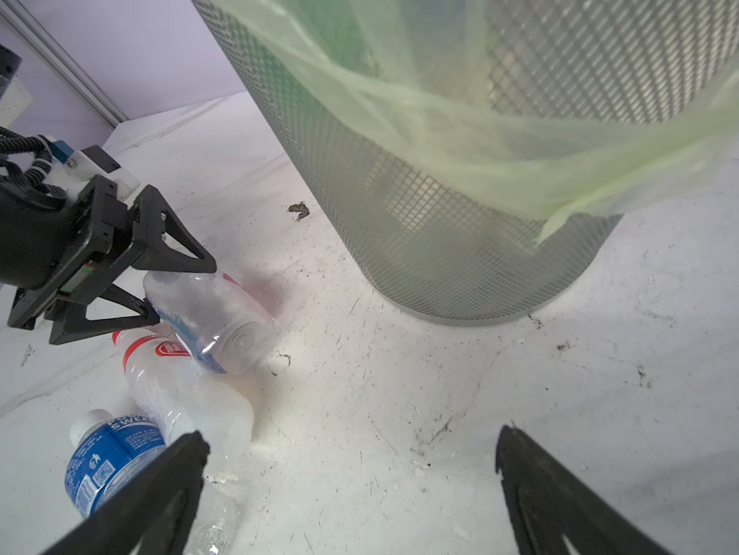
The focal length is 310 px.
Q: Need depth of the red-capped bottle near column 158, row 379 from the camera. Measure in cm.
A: 23.4 cm
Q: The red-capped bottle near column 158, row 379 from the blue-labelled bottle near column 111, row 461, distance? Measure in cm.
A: 5.4 cm
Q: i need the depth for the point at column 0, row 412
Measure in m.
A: 0.336 m
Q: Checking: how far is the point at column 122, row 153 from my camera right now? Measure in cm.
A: 56.7 cm
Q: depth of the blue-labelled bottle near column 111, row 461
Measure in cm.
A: 20.5 cm
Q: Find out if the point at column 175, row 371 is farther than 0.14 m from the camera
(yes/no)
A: yes
